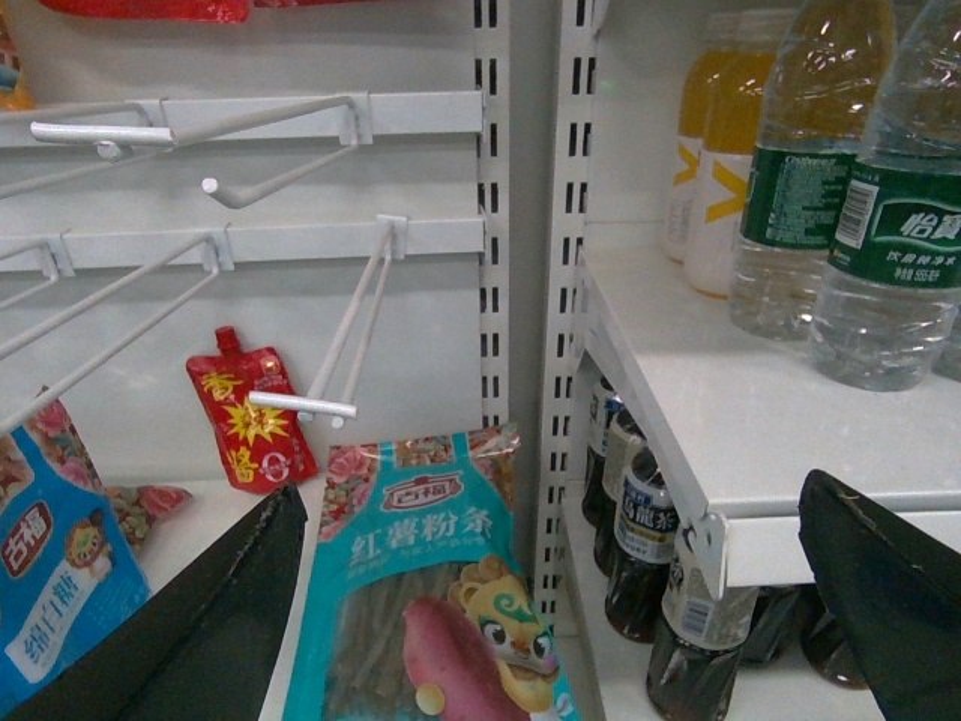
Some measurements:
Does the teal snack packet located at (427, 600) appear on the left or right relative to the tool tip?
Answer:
left
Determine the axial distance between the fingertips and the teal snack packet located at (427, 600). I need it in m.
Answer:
0.221
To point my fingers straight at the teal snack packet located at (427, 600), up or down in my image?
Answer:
down
